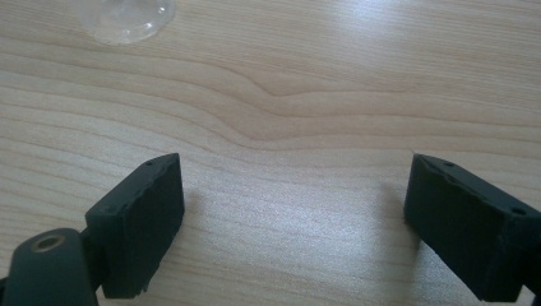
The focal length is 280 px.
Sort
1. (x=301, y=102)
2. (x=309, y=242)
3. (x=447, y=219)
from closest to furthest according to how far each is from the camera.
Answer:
(x=447, y=219) < (x=309, y=242) < (x=301, y=102)

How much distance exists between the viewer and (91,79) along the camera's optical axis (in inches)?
5.24

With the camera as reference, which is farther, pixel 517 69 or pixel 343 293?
pixel 517 69

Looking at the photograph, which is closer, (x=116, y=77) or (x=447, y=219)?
(x=447, y=219)

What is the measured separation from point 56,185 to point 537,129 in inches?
7.98

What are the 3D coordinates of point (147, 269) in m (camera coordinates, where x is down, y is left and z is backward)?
(0.029, 0.030, -0.068)

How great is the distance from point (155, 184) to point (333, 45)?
0.116 m

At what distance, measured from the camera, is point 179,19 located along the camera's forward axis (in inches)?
6.07

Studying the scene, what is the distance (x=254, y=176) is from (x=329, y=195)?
30 mm

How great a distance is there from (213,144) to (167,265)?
49mm

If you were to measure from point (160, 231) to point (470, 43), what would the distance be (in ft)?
0.567

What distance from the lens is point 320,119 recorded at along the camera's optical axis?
0.123 meters

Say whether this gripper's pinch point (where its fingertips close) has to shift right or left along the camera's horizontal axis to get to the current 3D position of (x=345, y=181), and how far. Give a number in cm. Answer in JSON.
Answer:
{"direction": "right", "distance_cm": 2.1}

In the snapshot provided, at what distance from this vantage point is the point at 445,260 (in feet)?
0.242

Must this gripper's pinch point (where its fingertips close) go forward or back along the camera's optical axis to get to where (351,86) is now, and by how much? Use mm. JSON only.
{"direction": "forward", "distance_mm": 19}

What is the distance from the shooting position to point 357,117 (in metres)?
0.123

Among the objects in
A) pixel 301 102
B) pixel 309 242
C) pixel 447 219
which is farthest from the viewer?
pixel 301 102

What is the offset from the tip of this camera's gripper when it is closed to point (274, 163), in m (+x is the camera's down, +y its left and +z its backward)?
(-0.002, 0.007, 0.000)

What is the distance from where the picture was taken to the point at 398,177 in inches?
4.33

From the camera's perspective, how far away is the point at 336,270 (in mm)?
94

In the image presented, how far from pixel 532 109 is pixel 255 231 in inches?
5.39

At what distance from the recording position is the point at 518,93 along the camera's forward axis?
0.130m

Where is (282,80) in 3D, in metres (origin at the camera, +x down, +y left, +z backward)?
(-0.034, -0.006, -0.133)

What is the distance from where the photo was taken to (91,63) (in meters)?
0.139

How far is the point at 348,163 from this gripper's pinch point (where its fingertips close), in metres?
0.023

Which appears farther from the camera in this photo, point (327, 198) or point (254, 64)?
point (254, 64)

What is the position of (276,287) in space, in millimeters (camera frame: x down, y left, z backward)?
(45, -2, -91)
